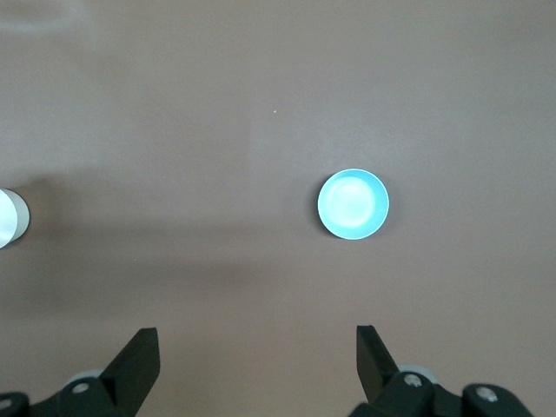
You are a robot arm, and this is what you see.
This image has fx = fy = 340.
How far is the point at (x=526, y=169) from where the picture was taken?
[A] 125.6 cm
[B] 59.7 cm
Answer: [B]
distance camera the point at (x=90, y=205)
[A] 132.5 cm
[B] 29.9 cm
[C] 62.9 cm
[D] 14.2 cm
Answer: [C]
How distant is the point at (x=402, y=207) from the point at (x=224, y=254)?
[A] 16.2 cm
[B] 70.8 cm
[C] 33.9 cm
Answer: [C]
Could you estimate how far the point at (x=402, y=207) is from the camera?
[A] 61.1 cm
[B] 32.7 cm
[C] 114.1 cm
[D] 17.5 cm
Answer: [A]
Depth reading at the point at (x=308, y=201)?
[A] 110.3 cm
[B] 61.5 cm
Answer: [B]
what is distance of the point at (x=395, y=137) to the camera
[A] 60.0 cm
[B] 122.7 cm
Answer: [A]
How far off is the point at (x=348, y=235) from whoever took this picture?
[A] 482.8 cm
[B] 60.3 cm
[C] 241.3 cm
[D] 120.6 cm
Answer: [B]
